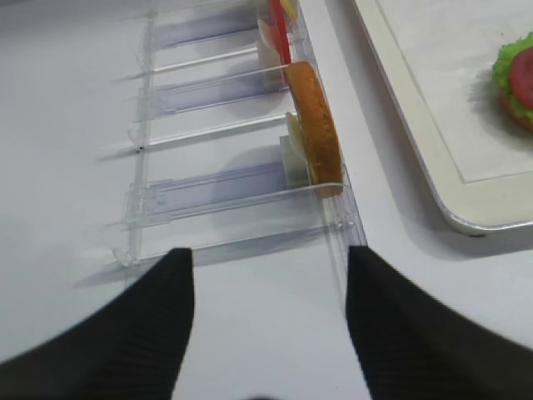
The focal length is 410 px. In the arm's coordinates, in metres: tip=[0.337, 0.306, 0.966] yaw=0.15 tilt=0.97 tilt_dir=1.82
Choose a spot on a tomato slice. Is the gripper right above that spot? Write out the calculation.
Tomato slice: pixel (520, 75)
Going straight down, the gripper lands at: (303, 370)
Gap right in the picture ≈ 0.186 m
Gap up in the picture ≈ 0.204 m
Picture right, in the arm's axes = (cos(yaw), sin(yaw)) = (cos(0.15), sin(0.15)) = (0.989, 0.149)
Picture up, in the arm's axes = (-sin(yaw), cos(yaw)) = (-0.149, 0.989)
Move = gap right × picture right + gap up × picture up = 0.186 × (0.989, 0.149) + 0.204 × (-0.149, 0.989) = (0.154, 0.229) m
Target = tip + move = (0.337, 0.306) + (0.154, 0.229) = (0.491, 0.535) m
Length of the move = √(0.154² + 0.229²) = 0.276 m
Lined up (within 0.02 m)? 0.276 ≥ 0.02, so no
